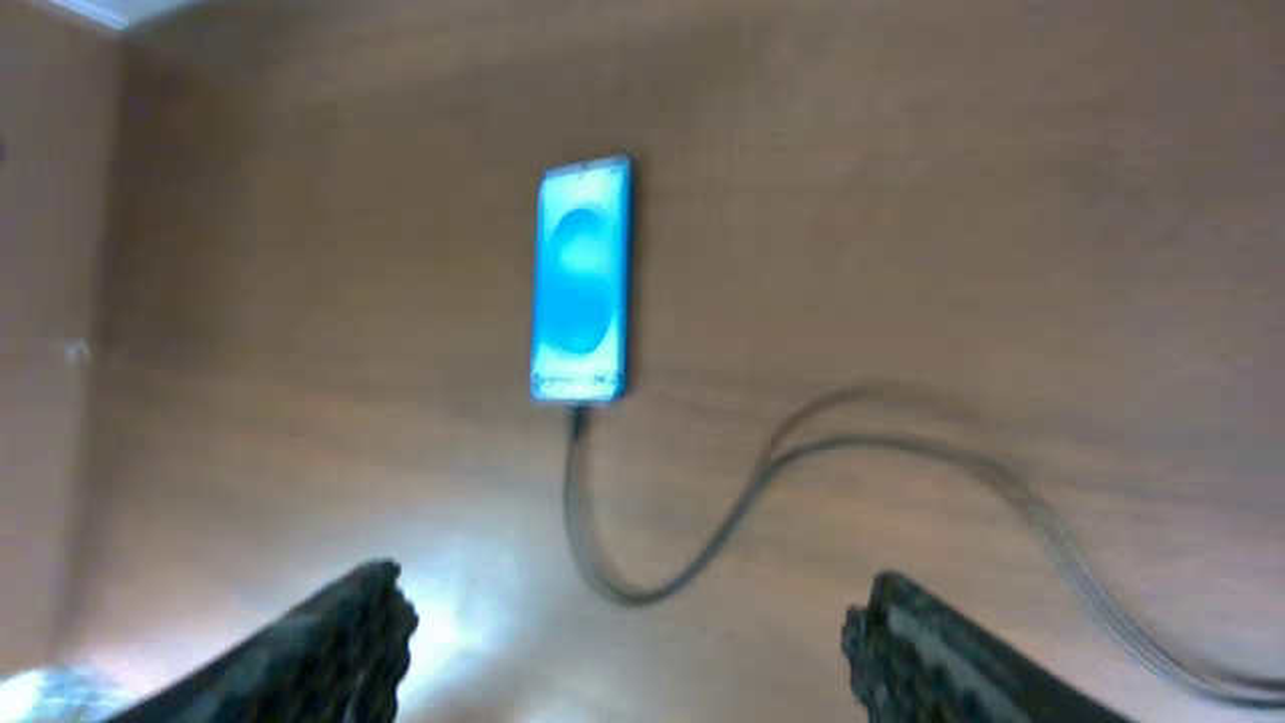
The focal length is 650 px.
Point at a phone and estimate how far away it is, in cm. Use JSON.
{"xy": [583, 209], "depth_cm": 44.5}
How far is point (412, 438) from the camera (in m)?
0.527
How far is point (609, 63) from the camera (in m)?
0.457
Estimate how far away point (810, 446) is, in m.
0.367
